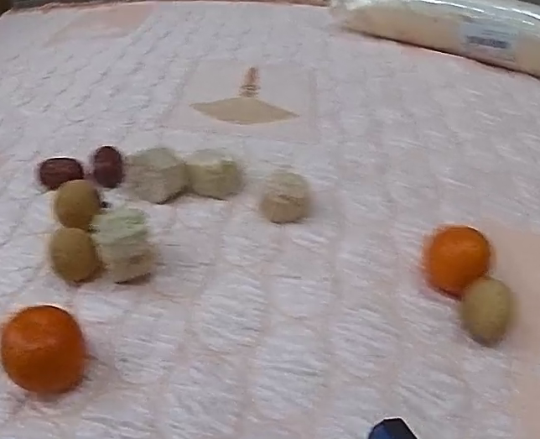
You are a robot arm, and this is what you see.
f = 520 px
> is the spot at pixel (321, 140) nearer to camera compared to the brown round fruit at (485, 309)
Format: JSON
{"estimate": false}
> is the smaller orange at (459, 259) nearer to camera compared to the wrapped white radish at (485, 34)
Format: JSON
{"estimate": true}
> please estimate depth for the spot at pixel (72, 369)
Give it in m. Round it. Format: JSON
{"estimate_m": 0.17}
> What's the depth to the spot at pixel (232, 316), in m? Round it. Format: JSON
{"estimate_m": 0.21}
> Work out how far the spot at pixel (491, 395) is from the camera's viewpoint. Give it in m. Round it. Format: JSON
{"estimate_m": 0.18}
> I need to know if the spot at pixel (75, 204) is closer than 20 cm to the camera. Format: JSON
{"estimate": false}
